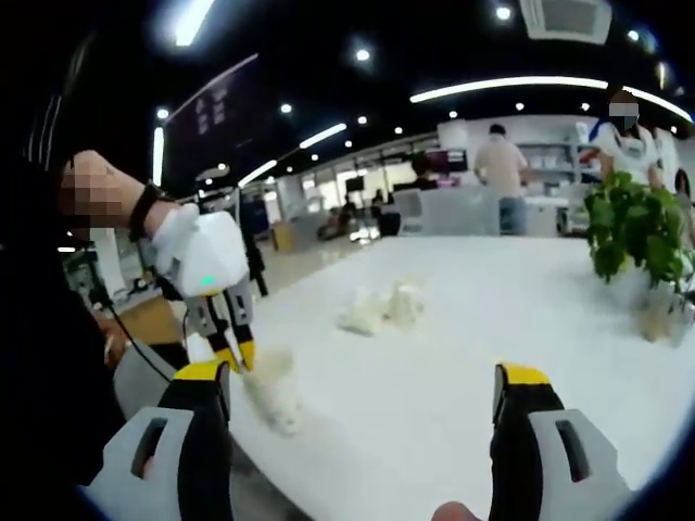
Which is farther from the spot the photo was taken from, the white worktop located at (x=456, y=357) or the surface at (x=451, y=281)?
surface at (x=451, y=281)
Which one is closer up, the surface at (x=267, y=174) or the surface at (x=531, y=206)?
surface at (x=531, y=206)
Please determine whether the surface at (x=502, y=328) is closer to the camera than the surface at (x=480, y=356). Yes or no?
No.
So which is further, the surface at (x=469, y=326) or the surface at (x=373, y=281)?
surface at (x=373, y=281)
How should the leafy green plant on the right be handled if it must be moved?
It should be lifted gently by its container and kept upright, so that the leaves and stems are not crushed.
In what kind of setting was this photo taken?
The photo was taken in a large indoor room resembling an office or workshop, with ceiling lights and several people present.
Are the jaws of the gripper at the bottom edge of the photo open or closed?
The jaws of the gripper are open.
